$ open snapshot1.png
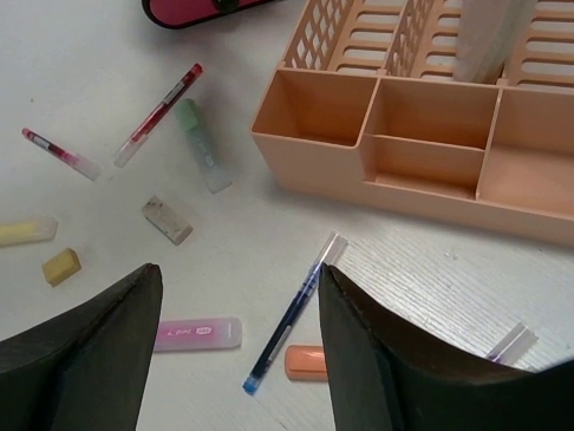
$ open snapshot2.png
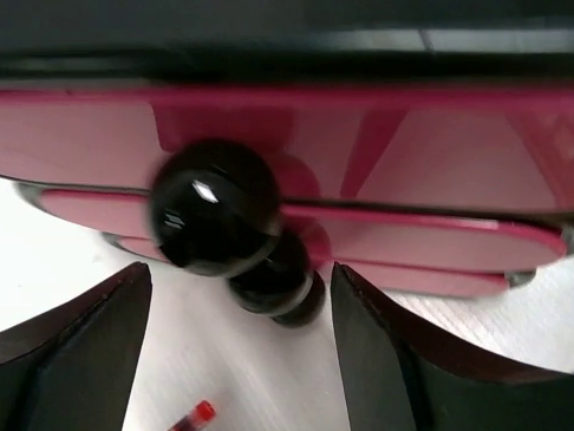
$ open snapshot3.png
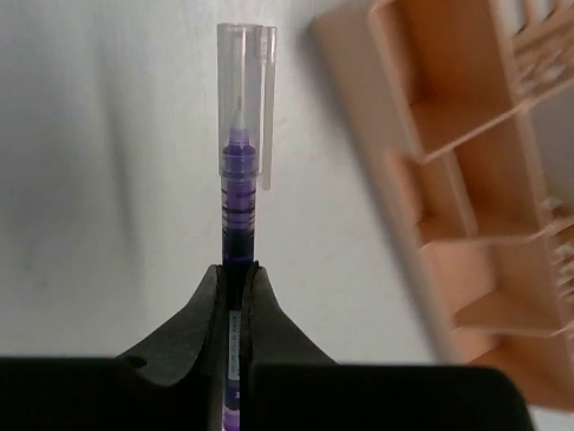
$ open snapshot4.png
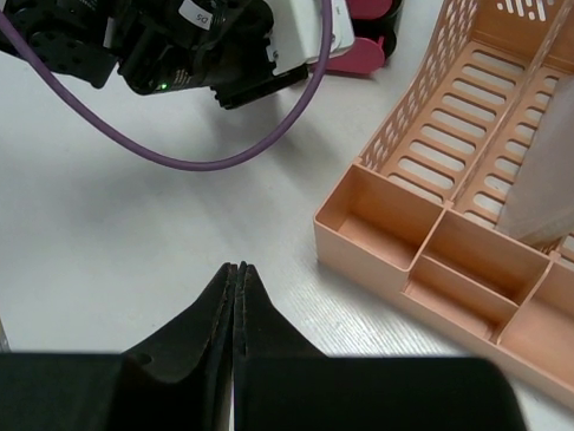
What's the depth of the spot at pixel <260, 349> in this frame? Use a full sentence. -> In this image, the depth of the spot at pixel <260, 349> is roughly 81 millimeters.
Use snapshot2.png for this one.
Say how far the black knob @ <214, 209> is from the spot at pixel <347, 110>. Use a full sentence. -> distance from the black knob @ <214, 209> to the spot at pixel <347, 110> is roughly 33 millimeters
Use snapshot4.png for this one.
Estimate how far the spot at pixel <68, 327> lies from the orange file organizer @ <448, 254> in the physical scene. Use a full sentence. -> Measured in 3D, the distance from the orange file organizer @ <448, 254> to the spot at pixel <68, 327> is 364 millimeters.
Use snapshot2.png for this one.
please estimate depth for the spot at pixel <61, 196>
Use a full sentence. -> Measured from the camera, the spot at pixel <61, 196> is 152 millimeters away.
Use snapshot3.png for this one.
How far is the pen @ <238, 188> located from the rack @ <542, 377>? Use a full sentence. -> distance from the pen @ <238, 188> to the rack @ <542, 377> is roughly 355 millimeters
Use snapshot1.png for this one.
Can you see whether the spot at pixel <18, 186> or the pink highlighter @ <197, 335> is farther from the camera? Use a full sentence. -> Of the spot at pixel <18, 186> and the pink highlighter @ <197, 335>, the one with the larger depth is the spot at pixel <18, 186>.
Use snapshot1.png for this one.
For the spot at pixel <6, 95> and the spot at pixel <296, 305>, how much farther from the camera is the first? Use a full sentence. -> The depth gap between the spot at pixel <296, 305> and the farther spot at pixel <6, 95> is 227 millimeters.
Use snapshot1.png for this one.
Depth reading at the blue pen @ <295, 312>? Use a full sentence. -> Looking through the camera, the blue pen @ <295, 312> is about 361 millimeters away.
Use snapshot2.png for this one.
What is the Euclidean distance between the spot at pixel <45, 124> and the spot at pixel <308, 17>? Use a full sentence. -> A string stretched from the spot at pixel <45, 124> to the spot at pixel <308, 17> would measure 65 millimeters.
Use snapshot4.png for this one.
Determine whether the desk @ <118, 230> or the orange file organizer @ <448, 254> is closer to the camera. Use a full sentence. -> The desk @ <118, 230> and the orange file organizer @ <448, 254> differ in depth, and the closer of them is the orange file organizer.
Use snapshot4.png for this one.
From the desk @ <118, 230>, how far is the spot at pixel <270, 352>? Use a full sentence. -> The real-world distance between the desk @ <118, 230> and the spot at pixel <270, 352> is approximately 439 millimeters.
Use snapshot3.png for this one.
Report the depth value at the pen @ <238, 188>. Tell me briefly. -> The camera is separated from the pen @ <238, 188> by 128 millimeters.
